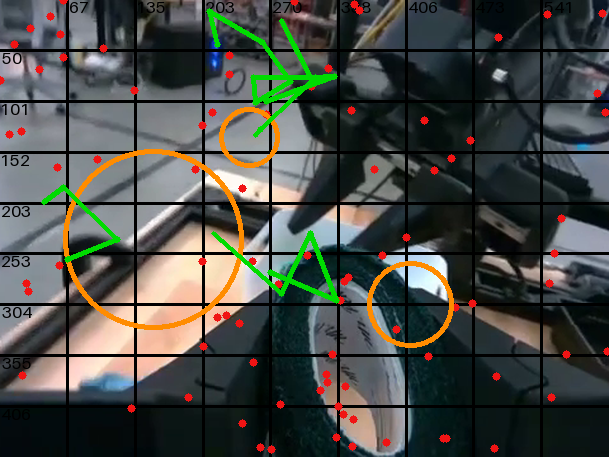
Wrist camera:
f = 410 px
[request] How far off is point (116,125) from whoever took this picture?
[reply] 10.2 feet
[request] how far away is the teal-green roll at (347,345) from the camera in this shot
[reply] 0.3 feet
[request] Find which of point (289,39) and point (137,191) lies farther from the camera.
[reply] point (289,39)
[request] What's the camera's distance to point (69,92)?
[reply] 11.0 feet
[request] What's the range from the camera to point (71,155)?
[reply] 8.4 feet
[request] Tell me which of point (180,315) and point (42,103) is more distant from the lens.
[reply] point (42,103)
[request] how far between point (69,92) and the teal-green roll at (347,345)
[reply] 12.9 feet
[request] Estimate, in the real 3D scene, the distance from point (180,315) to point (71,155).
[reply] 8.4 feet
